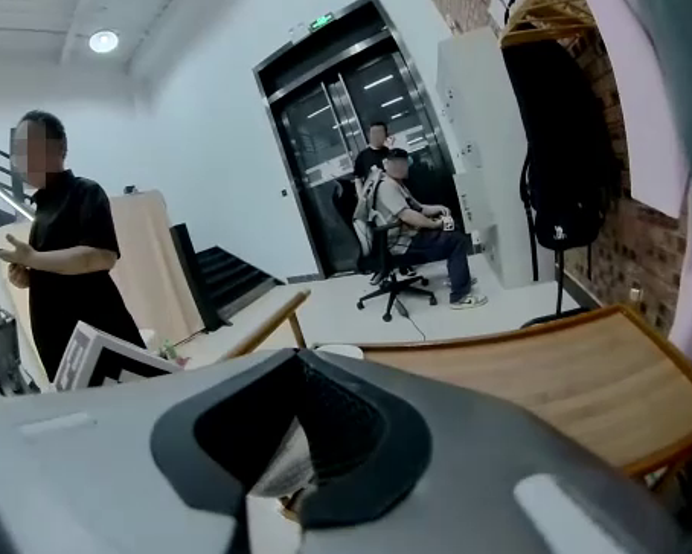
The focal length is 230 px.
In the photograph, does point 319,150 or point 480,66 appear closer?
point 480,66

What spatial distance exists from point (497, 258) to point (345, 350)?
5.828ft

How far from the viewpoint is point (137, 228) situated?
1781 mm

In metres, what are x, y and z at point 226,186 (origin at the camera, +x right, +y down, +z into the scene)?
(-1.842, -1.374, 3.058)

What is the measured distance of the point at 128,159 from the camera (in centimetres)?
270.8

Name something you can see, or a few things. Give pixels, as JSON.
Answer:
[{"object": "person", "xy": [70, 255]}, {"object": "shelf", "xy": [551, 377]}]

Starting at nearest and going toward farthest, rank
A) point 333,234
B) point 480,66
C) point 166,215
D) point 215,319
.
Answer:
point 480,66 < point 166,215 < point 215,319 < point 333,234

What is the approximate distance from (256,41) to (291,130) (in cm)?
144.3

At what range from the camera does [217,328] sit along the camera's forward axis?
8.166 feet

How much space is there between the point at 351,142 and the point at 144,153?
404.9 centimetres

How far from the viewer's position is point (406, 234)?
166.1cm

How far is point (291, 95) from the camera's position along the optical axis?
2.404 m

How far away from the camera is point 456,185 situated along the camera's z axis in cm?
148.6

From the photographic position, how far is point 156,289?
1995 millimetres

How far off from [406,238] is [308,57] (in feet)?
8.848

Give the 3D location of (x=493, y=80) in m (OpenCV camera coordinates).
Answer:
(1.058, -1.228, 1.108)

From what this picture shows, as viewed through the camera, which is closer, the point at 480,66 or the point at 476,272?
the point at 480,66

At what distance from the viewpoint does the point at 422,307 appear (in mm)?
1853
